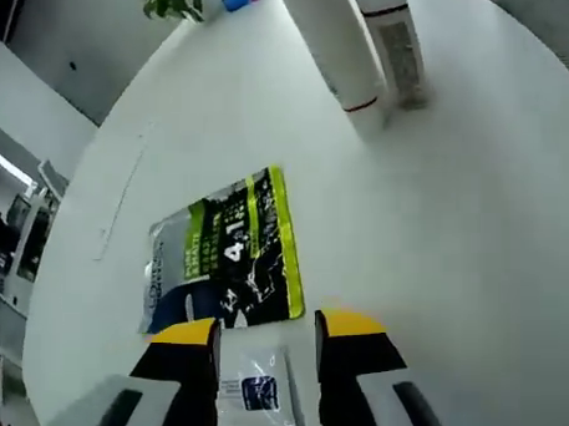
the point at [381, 147] depth value: 0.17m
the point at [481, 229] depth value: 0.12m
the point at [238, 40] depth value: 0.43m
the point at [371, 24] depth value: 0.11m
